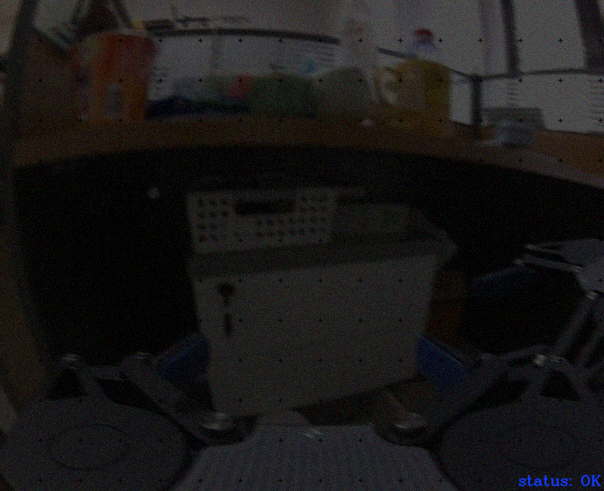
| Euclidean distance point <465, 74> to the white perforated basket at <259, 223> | 44.0 in |
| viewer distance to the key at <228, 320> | 16.1 in |
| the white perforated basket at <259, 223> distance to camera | 17.0 in |
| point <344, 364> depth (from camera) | 21.0 in |
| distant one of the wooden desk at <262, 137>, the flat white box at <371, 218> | the flat white box |
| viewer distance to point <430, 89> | 15.8 in |
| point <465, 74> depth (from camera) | 40.3 in |
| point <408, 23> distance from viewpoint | 61.5 in |
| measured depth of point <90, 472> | 1.5 in |
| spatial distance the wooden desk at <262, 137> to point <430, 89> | 10.8 in |
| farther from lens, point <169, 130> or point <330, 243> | point <330, 243> |
